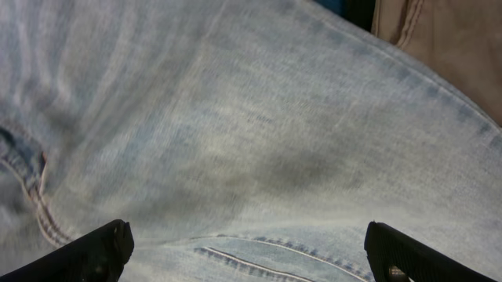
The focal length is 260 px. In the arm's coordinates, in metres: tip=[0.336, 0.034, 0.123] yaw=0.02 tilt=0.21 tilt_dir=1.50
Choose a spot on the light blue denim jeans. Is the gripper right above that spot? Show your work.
Light blue denim jeans: pixel (236, 125)
Where the gripper would land: (246, 152)
Error right in the picture ~ -0.009 m
Error up in the picture ~ 0.022 m
Picture right, in the arm's axes = (cos(yaw), sin(yaw)) = (cos(0.02), sin(0.02)) = (1.000, 0.020)
Picture up, in the arm's axes = (-sin(yaw), cos(yaw)) = (-0.020, 1.000)
Move = error right * picture right + error up * picture up = -0.009 * (1.000, 0.020) + 0.022 * (-0.020, 1.000) = (-0.009, 0.022) m
New position = tip + move = (0.336, 0.034) + (-0.009, 0.022) = (0.327, 0.056) m
Distance to move = sqrt((-0.009)**2 + 0.022**2) = 0.024 m
Lined up (within 0.02 m)? 0.024 >= 0.02, so no
